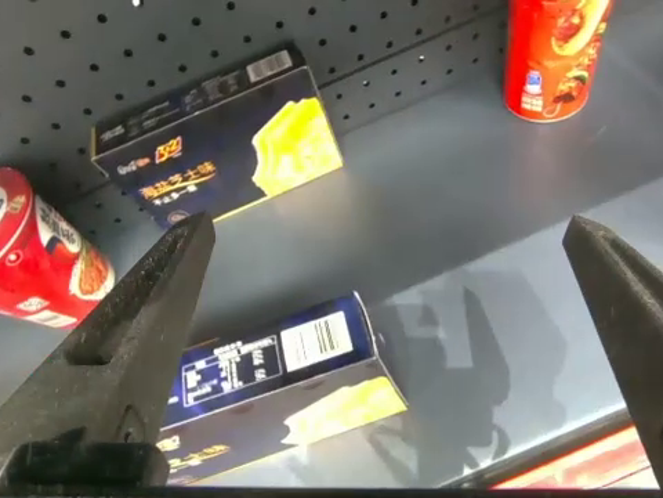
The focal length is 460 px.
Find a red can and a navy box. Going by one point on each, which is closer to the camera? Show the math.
Red can: pixel (4, 260), depth ≈ 27.7 cm
Navy box: pixel (225, 140), depth ≈ 32.6 cm
Compare the depths: 27.7 < 32.6
Closer: red can
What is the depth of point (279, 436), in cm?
24.4
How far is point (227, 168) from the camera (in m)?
0.346
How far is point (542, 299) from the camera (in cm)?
29.4
